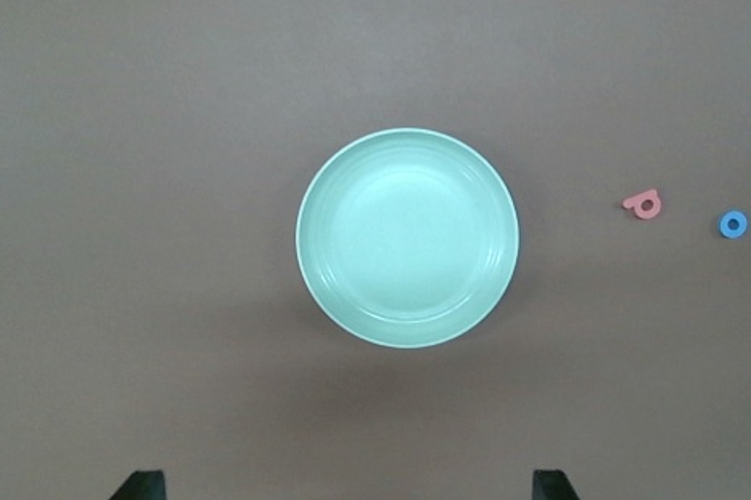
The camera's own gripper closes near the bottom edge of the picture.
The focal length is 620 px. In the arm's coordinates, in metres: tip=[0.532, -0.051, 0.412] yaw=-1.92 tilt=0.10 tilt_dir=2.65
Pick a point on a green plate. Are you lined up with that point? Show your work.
Green plate: pixel (408, 234)
Spot straight below the gripper: (385, 234)
Offset right in the image ≈ 0.021 m
Offset up in the image ≈ 0.000 m
Image right, in the arm's axes = (cos(yaw), sin(yaw)) = (cos(-1.92), sin(-1.92)) = (-0.342, -0.940)
Image up, in the arm's axes = (-sin(yaw), cos(yaw)) = (0.940, -0.342)
Move = offset right * image right + offset up * image up = 0.021 * (-0.342, -0.940) + 0.000 * (0.940, -0.342) = (-0.007, -0.020) m
Goal = tip + move = (0.532, -0.051) + (-0.007, -0.020) = (0.525, -0.071) m
Distance to move = sqrt((-0.007)^2 + (-0.020)^2) = 0.021 m
Lined up (within 0.02 m)? 0.021 >= 0.02, so no
